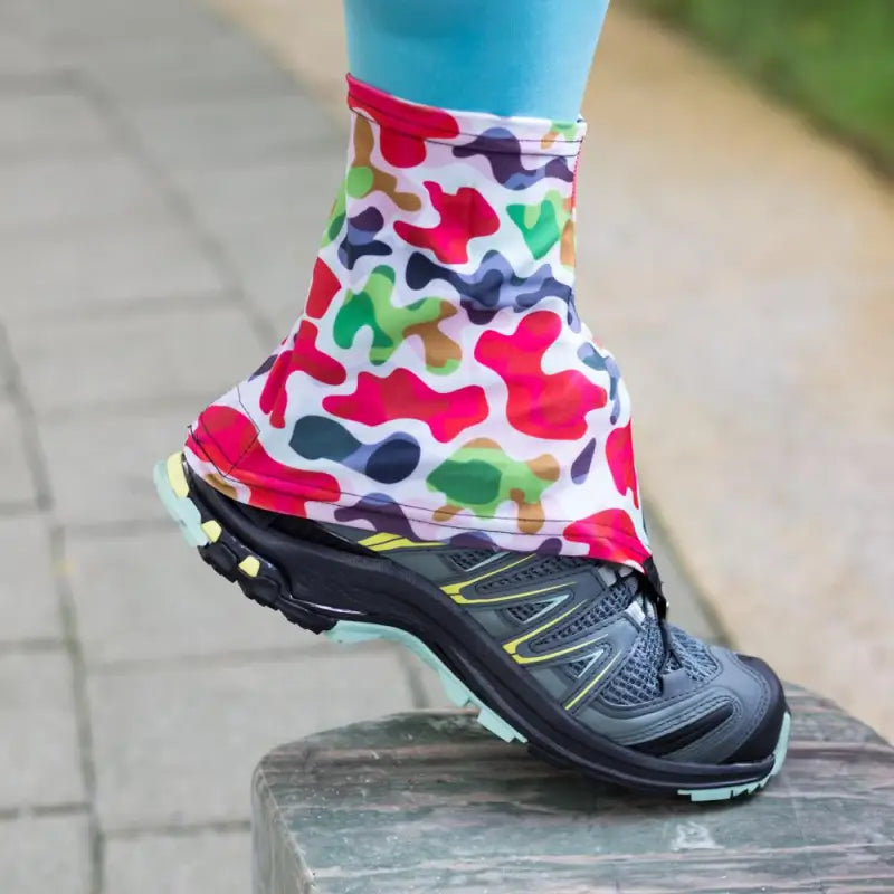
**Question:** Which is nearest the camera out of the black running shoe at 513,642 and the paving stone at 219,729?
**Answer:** the black running shoe

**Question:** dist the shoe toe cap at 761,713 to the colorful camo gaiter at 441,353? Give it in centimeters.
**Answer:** ~20.6 cm

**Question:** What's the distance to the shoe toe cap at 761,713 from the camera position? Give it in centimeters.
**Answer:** ~96.5 cm

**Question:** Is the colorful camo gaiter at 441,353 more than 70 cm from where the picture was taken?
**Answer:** yep

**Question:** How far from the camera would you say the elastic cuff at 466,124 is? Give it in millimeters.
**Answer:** ~877 mm

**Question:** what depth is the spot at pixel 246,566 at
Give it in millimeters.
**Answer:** ~936 mm

